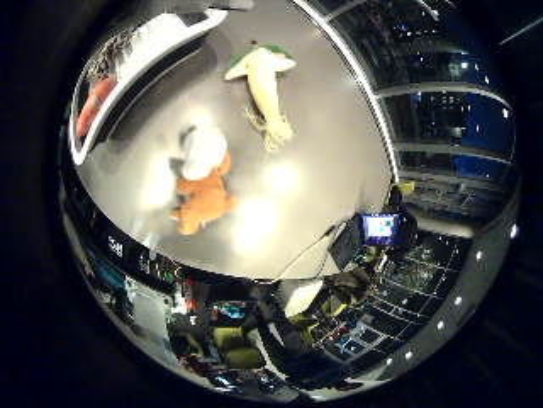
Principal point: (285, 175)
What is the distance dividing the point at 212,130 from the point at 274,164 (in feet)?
0.578

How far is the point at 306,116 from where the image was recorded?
0.372 m

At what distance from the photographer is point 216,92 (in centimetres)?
22.9

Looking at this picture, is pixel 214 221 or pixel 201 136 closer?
pixel 201 136

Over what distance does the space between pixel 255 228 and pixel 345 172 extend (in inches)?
16.54

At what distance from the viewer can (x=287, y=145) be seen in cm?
34.9

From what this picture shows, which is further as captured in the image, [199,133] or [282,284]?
[282,284]

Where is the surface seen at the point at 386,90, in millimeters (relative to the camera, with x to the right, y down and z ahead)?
(1396, -1127, 1305)

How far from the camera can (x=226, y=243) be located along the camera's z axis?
27.6 cm

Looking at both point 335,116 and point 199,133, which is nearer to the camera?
point 199,133

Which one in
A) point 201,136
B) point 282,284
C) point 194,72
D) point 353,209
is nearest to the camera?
point 201,136

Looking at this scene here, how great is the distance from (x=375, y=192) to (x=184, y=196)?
1.029 m

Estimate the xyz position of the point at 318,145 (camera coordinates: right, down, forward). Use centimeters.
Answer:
(10.2, -8.4, 41.2)

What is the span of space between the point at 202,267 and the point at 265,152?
353 mm

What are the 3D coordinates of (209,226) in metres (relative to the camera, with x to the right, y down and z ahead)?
(-0.182, 0.131, 0.252)

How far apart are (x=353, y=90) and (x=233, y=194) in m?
0.667

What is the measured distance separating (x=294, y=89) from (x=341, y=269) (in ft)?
3.211

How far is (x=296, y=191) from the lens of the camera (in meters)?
0.381

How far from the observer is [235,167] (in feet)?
0.907

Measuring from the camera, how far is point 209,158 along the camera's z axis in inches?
6.59

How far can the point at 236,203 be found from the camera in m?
0.285

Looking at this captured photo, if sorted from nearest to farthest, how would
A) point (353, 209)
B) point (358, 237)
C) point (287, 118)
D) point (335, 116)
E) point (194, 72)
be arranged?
point (194, 72) < point (287, 118) < point (335, 116) < point (353, 209) < point (358, 237)

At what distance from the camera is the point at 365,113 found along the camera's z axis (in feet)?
1.917
